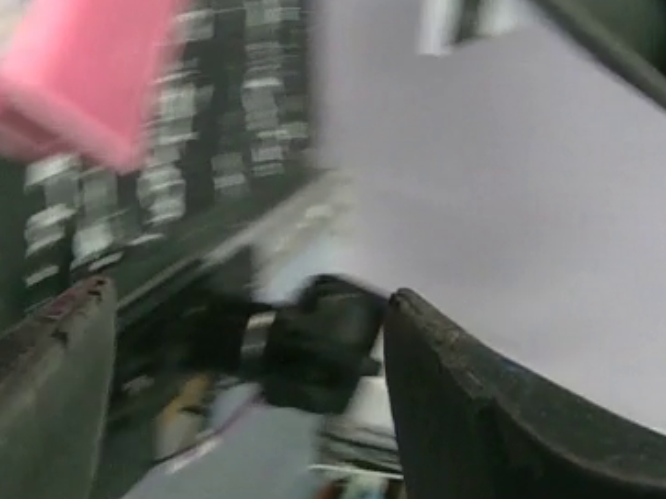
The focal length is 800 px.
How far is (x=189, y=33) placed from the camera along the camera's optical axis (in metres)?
0.528

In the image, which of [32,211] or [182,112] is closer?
[32,211]

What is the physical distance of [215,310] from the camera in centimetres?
57.3

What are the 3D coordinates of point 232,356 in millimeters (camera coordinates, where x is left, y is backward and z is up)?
(71, -553, -74)

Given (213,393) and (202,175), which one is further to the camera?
(213,393)

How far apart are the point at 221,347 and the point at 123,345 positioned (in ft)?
0.248

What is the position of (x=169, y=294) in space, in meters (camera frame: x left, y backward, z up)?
(0.116, -0.554, -0.031)

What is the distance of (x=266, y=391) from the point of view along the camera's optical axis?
53.6cm

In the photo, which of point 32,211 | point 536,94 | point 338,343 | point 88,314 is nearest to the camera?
point 88,314

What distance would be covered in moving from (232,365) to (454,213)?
0.320 meters

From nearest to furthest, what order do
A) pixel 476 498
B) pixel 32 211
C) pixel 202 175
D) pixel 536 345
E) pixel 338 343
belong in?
pixel 476 498, pixel 32 211, pixel 338 343, pixel 202 175, pixel 536 345

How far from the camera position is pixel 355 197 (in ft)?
2.699

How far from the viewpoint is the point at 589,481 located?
0.063 m

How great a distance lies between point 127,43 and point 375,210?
45.6 cm

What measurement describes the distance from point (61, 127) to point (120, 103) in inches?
1.90

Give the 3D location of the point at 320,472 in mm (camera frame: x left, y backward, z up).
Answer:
(17, -917, -252)

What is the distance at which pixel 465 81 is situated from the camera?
2.397 ft

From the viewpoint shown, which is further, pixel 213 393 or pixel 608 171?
pixel 608 171

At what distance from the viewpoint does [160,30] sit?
0.385 metres

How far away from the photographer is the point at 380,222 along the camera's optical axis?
2.699 ft

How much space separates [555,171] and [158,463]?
42.5cm

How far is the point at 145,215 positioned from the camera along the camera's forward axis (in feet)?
1.691

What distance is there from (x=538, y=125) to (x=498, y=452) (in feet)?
2.205
